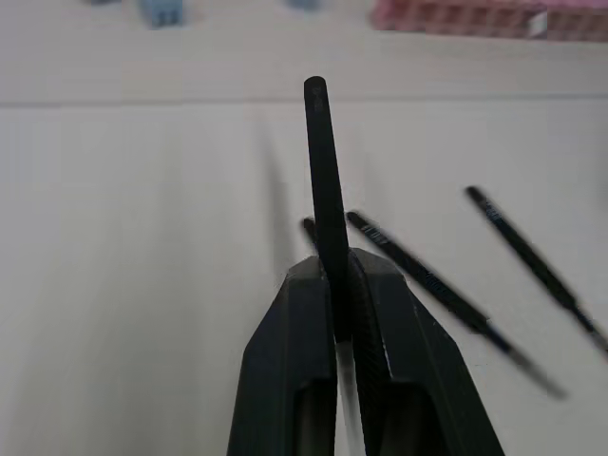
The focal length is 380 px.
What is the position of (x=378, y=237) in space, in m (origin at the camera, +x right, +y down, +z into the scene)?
(0.034, 0.004, 0.171)

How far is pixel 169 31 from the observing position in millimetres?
279

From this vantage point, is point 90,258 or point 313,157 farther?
point 90,258

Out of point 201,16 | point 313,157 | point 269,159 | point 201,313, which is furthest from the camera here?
point 201,16

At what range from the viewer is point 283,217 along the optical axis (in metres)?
0.17

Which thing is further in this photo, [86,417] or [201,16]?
[201,16]

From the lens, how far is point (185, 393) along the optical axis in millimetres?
117

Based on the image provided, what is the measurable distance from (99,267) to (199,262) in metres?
0.04

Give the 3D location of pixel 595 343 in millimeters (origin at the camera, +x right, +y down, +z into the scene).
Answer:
(117, 47, 148)

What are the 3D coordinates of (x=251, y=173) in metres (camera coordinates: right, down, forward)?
(-0.026, -0.027, 0.188)

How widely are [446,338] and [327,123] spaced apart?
68mm

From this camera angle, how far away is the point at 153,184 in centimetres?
17.5

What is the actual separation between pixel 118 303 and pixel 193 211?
0.168ft

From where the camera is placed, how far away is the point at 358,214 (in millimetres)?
177

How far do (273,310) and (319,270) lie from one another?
1.5 centimetres

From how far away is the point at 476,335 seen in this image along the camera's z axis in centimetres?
14.5

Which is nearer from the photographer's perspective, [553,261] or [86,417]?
[86,417]

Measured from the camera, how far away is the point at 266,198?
0.18m

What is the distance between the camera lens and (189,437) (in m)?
0.11

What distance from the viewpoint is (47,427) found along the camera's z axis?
10.8 centimetres

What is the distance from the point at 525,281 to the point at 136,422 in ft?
0.53

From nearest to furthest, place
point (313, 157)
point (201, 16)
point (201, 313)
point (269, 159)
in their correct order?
point (313, 157), point (201, 313), point (269, 159), point (201, 16)

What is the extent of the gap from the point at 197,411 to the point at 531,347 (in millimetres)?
126
